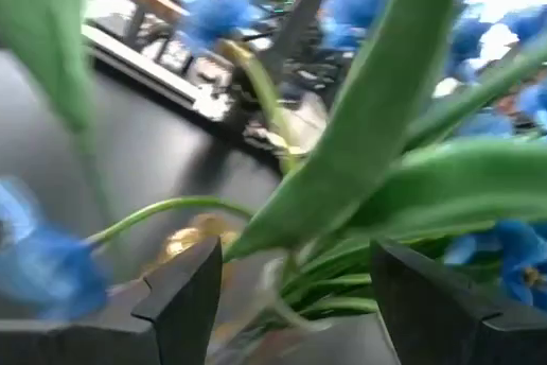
Query: Compute the up-down displacement of the long green leaf at <323, 191> from the gripper's pointing axis in the end effector's frame. (Unit: millimetres)
Result: That's 15 mm up, gripper frame.
Query: Where is the long green leaf at <323, 191> left-right relative to the gripper fingers, and how far (millimetres)?
Result: About 9 mm right.
Query: Going 6.8 mm along the direction the fingers point: short of the long green leaf at <323, 191> still? Reply YES or NO.
Result: YES
